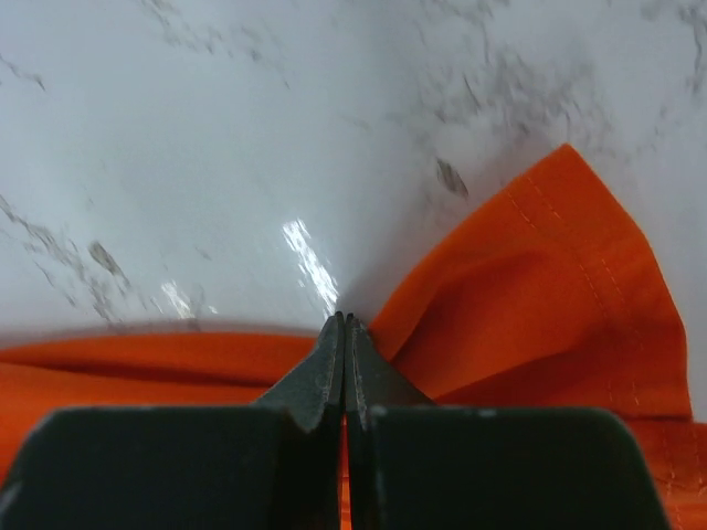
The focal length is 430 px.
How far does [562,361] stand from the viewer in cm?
14.1

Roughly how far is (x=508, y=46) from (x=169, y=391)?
163 mm

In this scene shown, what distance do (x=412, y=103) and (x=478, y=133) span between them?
21 millimetres

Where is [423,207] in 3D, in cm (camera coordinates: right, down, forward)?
(2.3, -1.8, 13.5)

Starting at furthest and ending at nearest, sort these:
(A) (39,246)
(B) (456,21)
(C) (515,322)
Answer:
(A) (39,246), (C) (515,322), (B) (456,21)

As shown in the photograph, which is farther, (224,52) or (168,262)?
(168,262)

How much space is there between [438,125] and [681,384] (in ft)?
0.363

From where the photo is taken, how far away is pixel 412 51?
0.121 m

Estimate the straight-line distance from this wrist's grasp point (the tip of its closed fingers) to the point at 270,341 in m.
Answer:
0.030

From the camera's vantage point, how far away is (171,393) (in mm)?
163

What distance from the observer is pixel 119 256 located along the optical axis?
159 millimetres

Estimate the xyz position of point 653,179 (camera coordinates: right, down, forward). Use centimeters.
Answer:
(8.6, -2.5, 12.1)

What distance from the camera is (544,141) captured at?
0.123 meters

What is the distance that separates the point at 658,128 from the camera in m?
0.117

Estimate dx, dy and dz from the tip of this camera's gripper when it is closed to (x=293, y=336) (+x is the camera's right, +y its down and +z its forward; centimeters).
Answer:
(-1.9, 0.5, 0.9)

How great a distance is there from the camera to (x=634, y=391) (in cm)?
13.6

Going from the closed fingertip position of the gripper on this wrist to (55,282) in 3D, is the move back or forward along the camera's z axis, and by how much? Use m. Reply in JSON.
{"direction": "forward", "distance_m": 0.019}

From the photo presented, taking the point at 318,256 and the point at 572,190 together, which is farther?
the point at 318,256

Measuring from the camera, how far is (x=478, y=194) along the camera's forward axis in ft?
0.430

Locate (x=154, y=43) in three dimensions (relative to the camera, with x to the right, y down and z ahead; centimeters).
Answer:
(-6.1, -6.9, 13.2)

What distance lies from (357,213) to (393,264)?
2.1 centimetres

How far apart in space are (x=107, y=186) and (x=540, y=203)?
0.143 metres

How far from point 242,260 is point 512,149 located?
94mm

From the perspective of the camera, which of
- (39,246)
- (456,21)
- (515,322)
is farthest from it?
(39,246)

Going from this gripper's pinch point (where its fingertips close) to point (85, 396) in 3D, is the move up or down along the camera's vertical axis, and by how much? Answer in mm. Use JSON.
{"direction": "down", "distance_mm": 30}

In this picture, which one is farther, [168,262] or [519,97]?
[168,262]

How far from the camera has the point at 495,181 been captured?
0.423 feet
